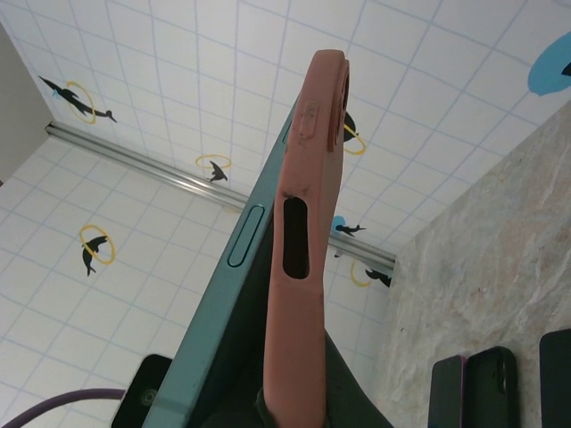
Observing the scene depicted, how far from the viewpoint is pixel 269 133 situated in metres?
0.676

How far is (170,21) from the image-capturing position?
1.785ft

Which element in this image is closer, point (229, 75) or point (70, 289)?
point (229, 75)

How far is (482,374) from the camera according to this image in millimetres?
370

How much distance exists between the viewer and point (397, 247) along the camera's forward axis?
85.0 cm

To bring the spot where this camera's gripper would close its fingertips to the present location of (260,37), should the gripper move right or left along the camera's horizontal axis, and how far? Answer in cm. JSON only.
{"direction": "left", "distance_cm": 4.5}

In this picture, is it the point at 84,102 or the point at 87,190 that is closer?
the point at 84,102

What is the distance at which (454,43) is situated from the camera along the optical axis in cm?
42.8

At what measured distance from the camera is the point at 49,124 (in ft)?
2.888

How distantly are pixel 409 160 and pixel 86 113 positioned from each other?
2.441ft

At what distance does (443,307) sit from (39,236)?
2.754 feet

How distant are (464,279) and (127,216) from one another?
2.404 ft

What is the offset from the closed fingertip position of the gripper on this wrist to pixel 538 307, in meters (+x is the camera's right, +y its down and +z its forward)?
(0.242, 0.056, 0.243)

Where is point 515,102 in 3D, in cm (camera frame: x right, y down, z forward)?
(30.2, -14.9, 46.1)

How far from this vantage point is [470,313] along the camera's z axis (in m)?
0.446

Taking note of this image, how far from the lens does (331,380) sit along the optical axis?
6.3 centimetres

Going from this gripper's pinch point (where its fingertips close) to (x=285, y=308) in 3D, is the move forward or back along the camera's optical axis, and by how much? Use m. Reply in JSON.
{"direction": "back", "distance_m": 0.030}

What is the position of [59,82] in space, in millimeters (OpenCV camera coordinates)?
(-507, -292, 762)

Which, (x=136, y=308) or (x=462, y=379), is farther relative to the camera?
(x=136, y=308)

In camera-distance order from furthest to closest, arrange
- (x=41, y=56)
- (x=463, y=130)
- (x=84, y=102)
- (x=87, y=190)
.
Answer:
1. (x=87, y=190)
2. (x=84, y=102)
3. (x=41, y=56)
4. (x=463, y=130)

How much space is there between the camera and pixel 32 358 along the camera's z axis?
670 mm

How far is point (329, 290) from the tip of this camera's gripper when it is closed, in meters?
0.768

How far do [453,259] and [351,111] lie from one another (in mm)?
288

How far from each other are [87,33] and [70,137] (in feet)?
1.158

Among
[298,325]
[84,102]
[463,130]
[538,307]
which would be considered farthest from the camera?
[84,102]

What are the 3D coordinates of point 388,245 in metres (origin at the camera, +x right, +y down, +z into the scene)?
(0.244, 0.076, 0.854)

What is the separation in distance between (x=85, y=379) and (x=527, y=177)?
2.694 feet
